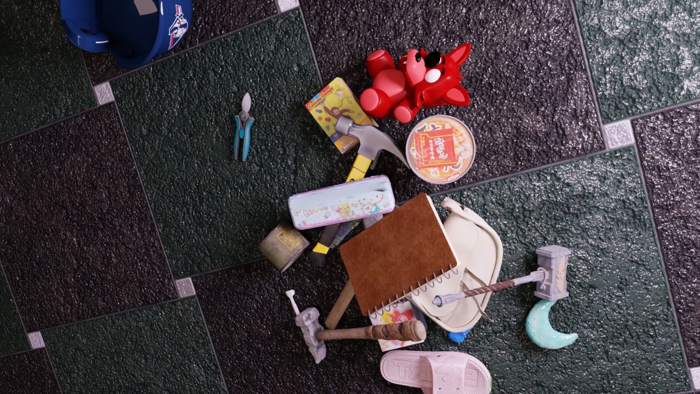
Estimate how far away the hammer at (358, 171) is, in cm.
103.1
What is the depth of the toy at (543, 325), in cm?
100.8
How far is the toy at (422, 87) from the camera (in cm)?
94.1
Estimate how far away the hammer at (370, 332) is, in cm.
103.5
